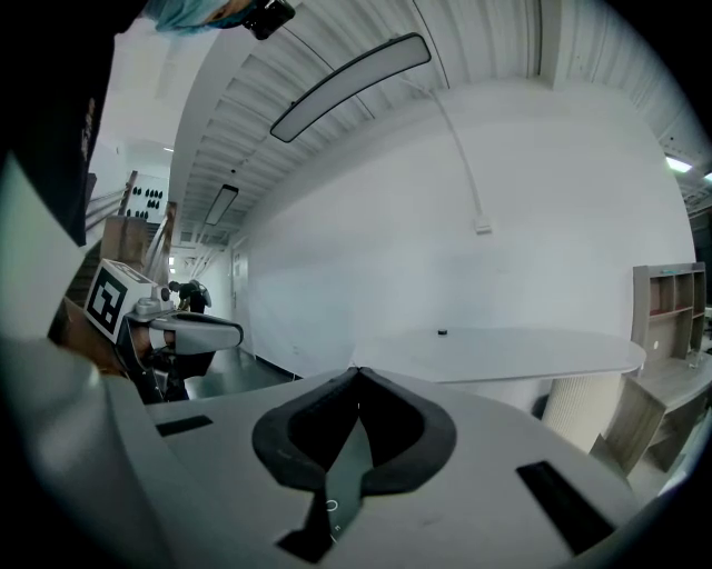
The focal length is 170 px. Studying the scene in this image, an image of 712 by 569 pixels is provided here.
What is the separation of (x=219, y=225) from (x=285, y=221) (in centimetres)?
178.5

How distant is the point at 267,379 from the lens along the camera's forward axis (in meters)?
1.743

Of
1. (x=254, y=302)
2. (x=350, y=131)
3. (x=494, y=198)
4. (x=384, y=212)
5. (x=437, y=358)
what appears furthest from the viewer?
(x=254, y=302)

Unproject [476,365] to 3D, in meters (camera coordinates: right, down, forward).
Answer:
(0.379, 0.257, 0.441)

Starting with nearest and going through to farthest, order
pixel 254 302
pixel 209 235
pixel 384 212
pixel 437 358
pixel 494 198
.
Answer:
pixel 437 358 < pixel 494 198 < pixel 384 212 < pixel 254 302 < pixel 209 235

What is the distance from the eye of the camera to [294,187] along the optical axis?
1.759 metres

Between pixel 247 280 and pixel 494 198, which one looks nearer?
pixel 494 198

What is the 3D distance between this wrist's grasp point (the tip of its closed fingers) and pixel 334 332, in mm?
1329

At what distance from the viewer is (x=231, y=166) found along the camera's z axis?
1.463 metres

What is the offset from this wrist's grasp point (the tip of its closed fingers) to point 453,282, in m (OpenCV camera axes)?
(0.552, -0.065, 0.779)

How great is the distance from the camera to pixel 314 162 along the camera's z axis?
1.576m

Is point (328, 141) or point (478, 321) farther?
point (328, 141)

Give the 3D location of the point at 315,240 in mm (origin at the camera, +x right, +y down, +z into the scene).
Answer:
(-398, -413, 1508)

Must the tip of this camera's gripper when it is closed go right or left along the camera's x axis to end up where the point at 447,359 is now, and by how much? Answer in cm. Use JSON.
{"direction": "right", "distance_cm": 32.3}

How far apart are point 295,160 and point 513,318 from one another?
2474 millimetres

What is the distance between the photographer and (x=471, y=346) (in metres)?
0.599

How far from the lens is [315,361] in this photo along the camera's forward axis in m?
1.512

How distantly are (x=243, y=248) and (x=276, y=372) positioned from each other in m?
2.139

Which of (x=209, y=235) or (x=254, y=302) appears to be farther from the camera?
(x=209, y=235)

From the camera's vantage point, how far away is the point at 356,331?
49.19 inches

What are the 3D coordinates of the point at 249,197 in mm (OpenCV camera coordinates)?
(-1715, -1391, 2210)

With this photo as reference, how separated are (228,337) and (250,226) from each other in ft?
9.815

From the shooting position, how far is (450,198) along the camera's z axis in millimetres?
880

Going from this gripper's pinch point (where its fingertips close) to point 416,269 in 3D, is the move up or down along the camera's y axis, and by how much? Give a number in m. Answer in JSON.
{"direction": "up", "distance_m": 0.149}

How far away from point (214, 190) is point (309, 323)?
2384mm

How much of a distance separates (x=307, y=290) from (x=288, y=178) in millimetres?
1501

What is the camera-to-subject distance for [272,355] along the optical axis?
198.8cm
